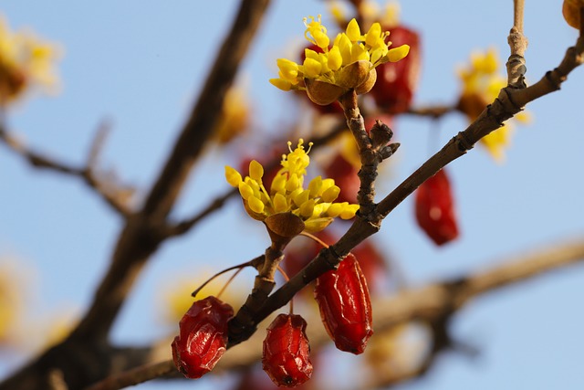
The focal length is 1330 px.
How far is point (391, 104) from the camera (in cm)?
28.4
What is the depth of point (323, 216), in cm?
19.6
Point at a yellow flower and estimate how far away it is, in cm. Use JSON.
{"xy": [338, 61], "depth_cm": 19.0}
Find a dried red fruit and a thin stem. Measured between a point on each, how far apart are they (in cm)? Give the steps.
Dried red fruit: pixel (346, 306), depth ≈ 19.7 cm
Thin stem: pixel (221, 273), depth ≈ 20.1 cm
Difference in the image plane ≈ 1.9 cm
Depth difference = 20.1 − 19.7 = 0.4 cm
Distance = √(difference in the image plane² + depth difference²) = √(1.9² + 0.4²) = 1.9 cm
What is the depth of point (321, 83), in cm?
19.0
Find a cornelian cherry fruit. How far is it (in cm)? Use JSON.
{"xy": [202, 337], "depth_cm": 19.5}
